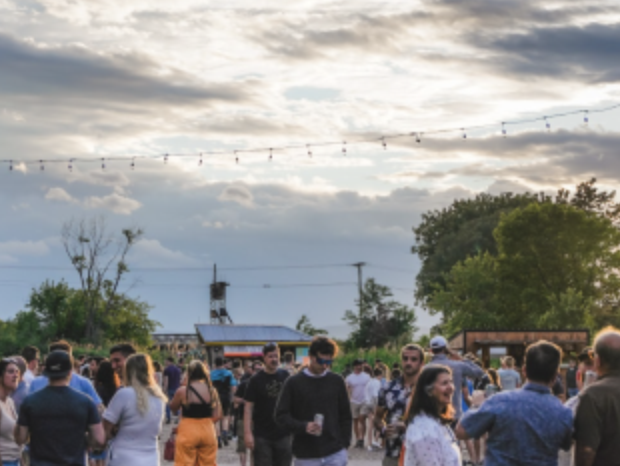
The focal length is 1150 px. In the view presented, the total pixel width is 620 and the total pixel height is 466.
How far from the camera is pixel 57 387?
8.50 metres

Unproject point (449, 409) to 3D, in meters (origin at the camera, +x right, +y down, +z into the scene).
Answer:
(0.87, 1.10, 7.14)

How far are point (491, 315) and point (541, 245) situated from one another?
568cm

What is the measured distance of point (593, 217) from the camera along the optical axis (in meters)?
69.0

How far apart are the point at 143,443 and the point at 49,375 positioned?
86cm

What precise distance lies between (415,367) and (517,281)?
2347 inches

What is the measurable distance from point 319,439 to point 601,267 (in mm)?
61529

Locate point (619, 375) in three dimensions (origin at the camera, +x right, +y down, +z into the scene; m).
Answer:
(1.89, 0.87, 6.93)

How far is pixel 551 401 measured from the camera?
6626mm

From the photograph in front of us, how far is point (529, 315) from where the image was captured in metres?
68.1

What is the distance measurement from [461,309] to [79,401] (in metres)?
66.5

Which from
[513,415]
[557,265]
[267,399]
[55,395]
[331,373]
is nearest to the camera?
[513,415]

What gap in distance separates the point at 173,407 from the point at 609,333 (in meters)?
5.85

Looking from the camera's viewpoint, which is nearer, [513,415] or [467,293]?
[513,415]

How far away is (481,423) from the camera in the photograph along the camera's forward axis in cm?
655

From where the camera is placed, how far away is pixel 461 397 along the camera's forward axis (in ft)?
51.0

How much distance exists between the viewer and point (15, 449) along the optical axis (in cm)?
942

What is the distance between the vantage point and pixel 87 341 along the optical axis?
69.1 meters

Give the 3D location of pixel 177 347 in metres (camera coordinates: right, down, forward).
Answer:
(-8.41, 7.24, 73.15)

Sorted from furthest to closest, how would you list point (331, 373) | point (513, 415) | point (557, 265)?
point (557, 265), point (331, 373), point (513, 415)

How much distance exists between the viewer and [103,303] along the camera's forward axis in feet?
239

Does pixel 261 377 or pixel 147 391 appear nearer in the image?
pixel 147 391

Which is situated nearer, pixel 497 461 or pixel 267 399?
pixel 497 461
